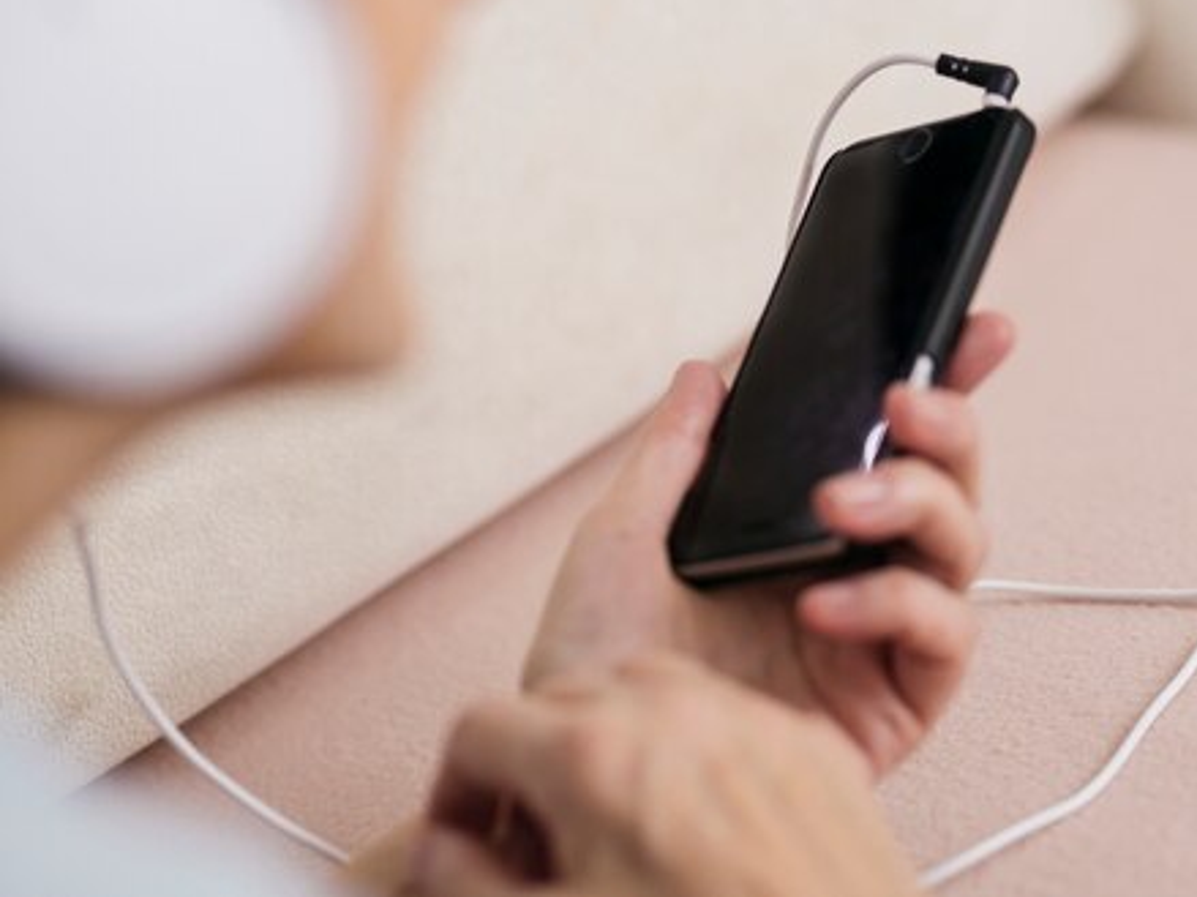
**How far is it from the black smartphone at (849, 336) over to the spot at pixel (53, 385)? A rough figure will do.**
About 223 mm apart.

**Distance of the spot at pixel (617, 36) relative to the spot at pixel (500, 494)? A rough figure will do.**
Just about 140 mm.

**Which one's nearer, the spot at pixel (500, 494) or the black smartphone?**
Closer: the black smartphone

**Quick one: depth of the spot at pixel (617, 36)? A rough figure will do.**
I'd estimate 891 mm.

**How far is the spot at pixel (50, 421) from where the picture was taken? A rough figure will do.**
553 mm, roughly.

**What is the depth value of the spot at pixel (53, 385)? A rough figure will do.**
I'd estimate 537 mm.

